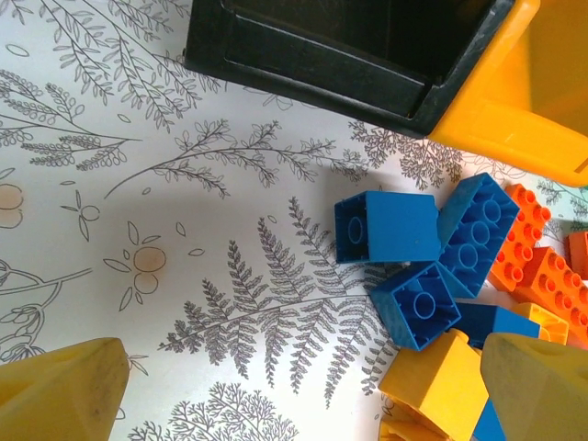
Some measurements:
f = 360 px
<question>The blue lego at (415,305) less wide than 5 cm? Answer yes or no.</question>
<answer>Yes</answer>
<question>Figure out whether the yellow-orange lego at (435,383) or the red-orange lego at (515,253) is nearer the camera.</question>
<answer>The yellow-orange lego</answer>
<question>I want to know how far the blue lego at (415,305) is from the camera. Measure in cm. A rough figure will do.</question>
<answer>Around 18 cm</answer>
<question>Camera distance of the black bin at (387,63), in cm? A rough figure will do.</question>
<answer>Around 16 cm</answer>
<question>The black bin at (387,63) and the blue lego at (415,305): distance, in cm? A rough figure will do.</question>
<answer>Around 12 cm</answer>
